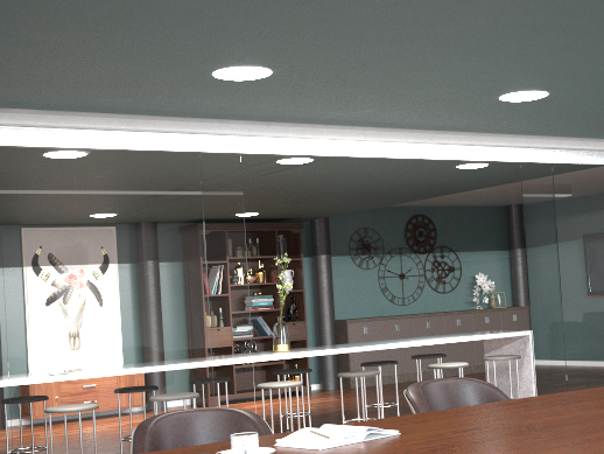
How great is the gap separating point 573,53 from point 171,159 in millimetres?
2127

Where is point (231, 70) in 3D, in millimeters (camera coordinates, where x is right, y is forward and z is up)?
(-284, 4260, 633)

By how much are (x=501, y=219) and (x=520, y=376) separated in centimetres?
562

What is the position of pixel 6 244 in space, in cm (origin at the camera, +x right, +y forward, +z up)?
(-136, 489, -8)

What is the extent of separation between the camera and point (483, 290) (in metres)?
14.0

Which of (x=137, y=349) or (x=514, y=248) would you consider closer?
(x=137, y=349)

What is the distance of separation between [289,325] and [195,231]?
6.49 m

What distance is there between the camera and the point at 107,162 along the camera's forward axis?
204 inches

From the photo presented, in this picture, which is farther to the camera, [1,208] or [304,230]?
[304,230]

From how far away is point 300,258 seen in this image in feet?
39.1

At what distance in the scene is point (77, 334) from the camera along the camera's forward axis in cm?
502

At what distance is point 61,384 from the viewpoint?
195 inches

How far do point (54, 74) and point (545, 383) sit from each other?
383 cm

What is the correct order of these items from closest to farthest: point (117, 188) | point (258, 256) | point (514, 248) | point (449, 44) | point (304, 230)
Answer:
point (449, 44)
point (117, 188)
point (258, 256)
point (304, 230)
point (514, 248)

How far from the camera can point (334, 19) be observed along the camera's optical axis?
3.59 metres

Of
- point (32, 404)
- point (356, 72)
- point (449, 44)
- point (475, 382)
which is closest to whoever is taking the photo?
point (475, 382)

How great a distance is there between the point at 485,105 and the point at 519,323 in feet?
28.8

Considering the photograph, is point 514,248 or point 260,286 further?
point 514,248

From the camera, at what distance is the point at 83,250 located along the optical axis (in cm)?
507

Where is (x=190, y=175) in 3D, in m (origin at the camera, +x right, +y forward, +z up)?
(-0.57, 5.40, 0.26)

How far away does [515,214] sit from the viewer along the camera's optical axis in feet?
46.2

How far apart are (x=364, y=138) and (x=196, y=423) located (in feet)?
9.86

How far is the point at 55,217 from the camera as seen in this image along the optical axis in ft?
16.5
